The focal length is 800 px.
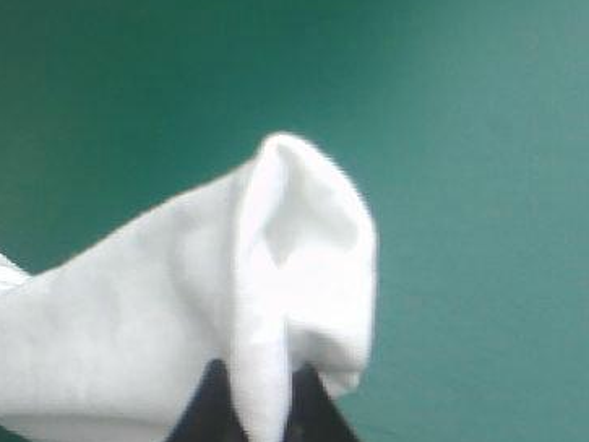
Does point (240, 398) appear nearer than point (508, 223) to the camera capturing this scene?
Yes

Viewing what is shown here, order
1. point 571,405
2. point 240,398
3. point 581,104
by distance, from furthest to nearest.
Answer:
point 581,104
point 571,405
point 240,398

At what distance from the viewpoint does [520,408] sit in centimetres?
33.5

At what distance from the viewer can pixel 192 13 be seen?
47.1 centimetres

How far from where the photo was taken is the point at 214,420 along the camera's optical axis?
9.7cm

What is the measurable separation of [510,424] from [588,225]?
10.3 centimetres

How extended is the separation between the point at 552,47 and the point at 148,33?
225 millimetres

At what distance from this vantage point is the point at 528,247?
1.223ft

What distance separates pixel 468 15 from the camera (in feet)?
1.478

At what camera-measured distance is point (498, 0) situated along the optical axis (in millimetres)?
454

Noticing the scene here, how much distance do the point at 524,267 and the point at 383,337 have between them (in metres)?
0.072

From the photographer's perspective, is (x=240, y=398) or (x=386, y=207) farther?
(x=386, y=207)

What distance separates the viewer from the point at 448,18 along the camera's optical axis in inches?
17.74

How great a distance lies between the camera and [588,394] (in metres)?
0.336

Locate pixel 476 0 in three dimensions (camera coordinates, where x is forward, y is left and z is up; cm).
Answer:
(45.6, -10.2, 12.4)

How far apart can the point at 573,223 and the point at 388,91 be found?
11.6cm

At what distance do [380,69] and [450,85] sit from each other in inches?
1.50

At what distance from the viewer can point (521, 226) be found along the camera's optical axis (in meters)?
0.378

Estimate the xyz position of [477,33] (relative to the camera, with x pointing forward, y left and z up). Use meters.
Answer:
(0.443, -0.100, 0.102)

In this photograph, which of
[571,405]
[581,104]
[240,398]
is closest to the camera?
[240,398]

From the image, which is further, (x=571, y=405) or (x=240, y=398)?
(x=571, y=405)

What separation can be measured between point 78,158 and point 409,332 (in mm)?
196

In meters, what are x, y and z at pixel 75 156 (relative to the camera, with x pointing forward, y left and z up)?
(0.423, 0.117, 0.034)
